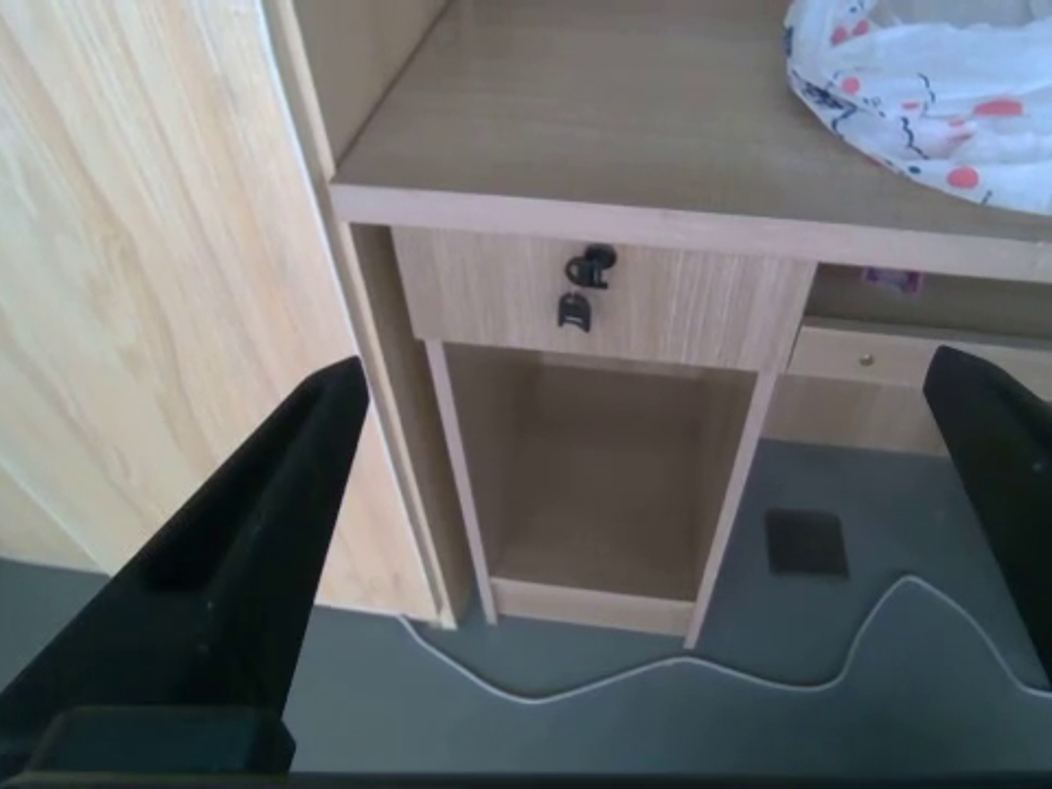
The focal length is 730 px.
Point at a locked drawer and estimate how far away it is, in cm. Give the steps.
Location: (505, 292)
Edges: (404, 282), (799, 317)
Span in the image = √((799 − 404)² + (317 − 282)²) = 397 px
Real span ≈ 28.4 cm
Depth = focal length × real span / span in the image = 730 × 28.4 / 397 = 52.2 cm
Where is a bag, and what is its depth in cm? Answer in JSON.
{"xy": [1026, 112], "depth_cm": 44.2}
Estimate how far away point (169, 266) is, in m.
0.530
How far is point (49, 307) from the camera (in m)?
0.579
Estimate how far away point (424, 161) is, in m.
0.484
